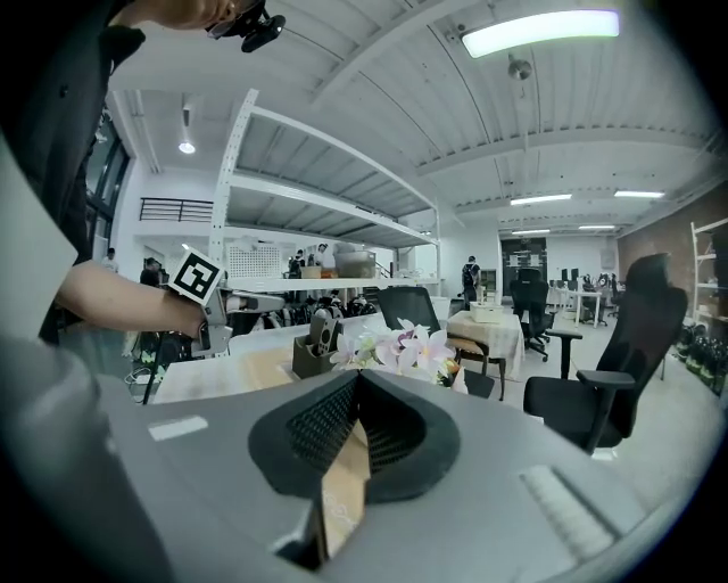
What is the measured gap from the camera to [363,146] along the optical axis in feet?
6.502

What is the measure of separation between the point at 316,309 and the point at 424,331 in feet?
6.557

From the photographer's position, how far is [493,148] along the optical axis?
5.162ft

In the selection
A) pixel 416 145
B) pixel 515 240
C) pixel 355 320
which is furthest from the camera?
pixel 515 240

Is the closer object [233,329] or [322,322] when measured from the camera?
[233,329]

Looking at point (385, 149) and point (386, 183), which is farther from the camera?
point (385, 149)

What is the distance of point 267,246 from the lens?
94.0 cm

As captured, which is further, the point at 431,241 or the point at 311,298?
the point at 311,298

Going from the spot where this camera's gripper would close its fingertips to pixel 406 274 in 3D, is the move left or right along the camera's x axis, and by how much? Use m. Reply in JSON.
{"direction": "right", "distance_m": 0.421}

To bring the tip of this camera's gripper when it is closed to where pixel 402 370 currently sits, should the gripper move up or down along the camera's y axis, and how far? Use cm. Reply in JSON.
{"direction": "down", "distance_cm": 5.1}

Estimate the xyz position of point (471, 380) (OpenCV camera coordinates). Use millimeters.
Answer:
(658, 568, 835)

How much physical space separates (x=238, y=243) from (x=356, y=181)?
1036 mm

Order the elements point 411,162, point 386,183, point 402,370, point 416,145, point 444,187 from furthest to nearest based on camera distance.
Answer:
point 444,187 → point 411,162 → point 416,145 → point 386,183 → point 402,370

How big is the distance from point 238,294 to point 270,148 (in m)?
1.116

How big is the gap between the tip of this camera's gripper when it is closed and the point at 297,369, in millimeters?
418

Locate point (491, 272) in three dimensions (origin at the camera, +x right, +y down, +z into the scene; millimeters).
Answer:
(3531, -321, 3943)

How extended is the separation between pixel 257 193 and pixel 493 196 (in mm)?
4402

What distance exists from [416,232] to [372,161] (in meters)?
0.714

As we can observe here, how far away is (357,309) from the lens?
224.2 cm

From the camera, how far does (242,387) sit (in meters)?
0.353

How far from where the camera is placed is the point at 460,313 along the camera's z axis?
165.7 cm

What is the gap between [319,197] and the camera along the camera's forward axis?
0.811m

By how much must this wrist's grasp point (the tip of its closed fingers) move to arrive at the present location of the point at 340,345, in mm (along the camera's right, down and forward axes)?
(-23, 42, 153)

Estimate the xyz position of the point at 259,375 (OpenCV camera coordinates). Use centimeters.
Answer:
(-28.9, 26.1, 42.2)

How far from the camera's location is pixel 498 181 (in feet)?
7.942

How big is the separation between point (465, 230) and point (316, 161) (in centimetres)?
477.6

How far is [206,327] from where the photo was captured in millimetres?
211
